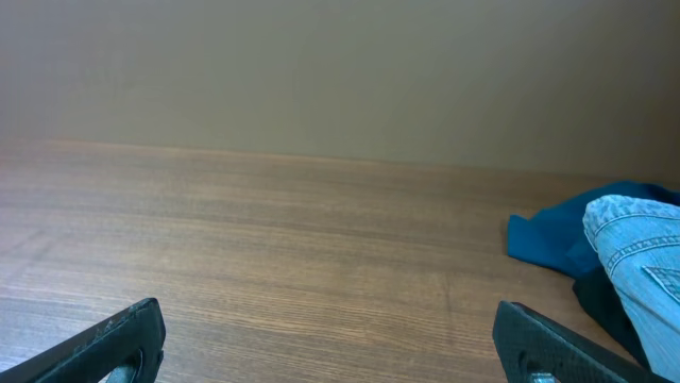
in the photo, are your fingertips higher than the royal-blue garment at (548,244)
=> No
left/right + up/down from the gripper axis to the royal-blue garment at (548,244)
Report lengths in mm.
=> Right: 245 millimetres, down: 151 millimetres
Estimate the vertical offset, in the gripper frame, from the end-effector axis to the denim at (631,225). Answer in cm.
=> Down: 9.1 centimetres
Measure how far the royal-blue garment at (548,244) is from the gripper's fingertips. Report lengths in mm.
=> About 392 millimetres
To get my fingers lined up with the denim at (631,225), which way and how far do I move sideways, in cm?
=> Right: 27.4 centimetres
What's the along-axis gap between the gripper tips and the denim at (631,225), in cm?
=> About 20.7 centimetres
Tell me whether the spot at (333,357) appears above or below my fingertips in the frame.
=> Below
